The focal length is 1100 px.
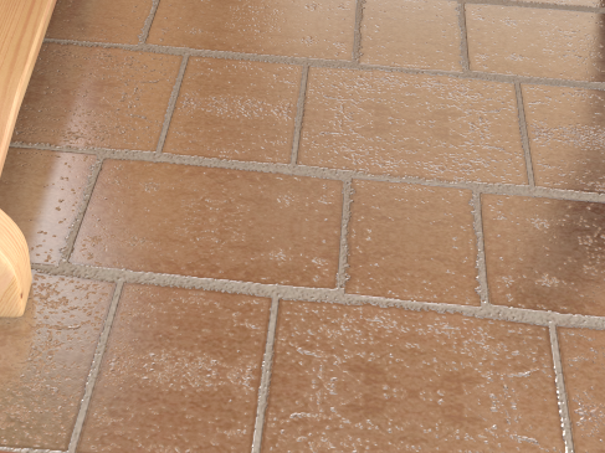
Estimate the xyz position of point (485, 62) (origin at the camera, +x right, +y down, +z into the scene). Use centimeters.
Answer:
(46, -41, 278)

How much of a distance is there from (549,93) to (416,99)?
33cm

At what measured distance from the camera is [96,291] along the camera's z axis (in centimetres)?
209

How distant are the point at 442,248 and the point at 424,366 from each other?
0.32m

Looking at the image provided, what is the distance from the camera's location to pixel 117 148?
2430 mm

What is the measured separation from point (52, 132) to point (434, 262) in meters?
0.91

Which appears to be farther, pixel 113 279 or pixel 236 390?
pixel 113 279

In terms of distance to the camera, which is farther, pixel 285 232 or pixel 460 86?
pixel 460 86

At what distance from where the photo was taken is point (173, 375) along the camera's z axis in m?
1.95

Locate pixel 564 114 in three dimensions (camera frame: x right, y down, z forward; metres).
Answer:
(0.62, -0.26, 2.63)

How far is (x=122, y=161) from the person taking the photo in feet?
7.86

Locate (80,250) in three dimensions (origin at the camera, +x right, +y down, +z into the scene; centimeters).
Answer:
(-44, 5, 218)

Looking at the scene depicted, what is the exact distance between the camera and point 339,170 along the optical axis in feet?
7.92

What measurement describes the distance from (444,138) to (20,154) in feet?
3.13

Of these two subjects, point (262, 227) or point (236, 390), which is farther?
point (262, 227)

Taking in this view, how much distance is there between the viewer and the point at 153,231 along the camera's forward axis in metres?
2.23

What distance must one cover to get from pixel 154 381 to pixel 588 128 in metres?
1.24

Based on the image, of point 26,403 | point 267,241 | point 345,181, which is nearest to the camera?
point 26,403

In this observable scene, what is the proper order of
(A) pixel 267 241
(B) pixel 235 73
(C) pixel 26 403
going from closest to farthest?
(C) pixel 26 403
(A) pixel 267 241
(B) pixel 235 73

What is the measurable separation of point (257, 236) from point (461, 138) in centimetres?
58

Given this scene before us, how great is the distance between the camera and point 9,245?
1957mm

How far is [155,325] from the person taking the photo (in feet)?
6.68

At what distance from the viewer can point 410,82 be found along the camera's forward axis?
269 cm
